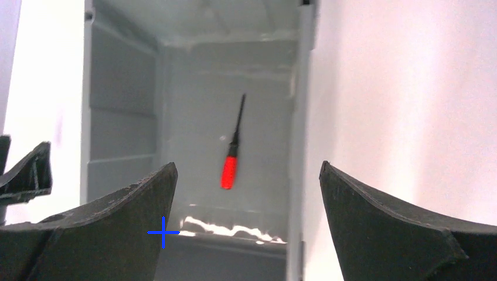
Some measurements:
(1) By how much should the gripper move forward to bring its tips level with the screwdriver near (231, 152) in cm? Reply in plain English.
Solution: Roughly 18 centimetres.
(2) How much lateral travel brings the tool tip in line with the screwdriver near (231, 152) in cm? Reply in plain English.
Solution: 3 centimetres left.
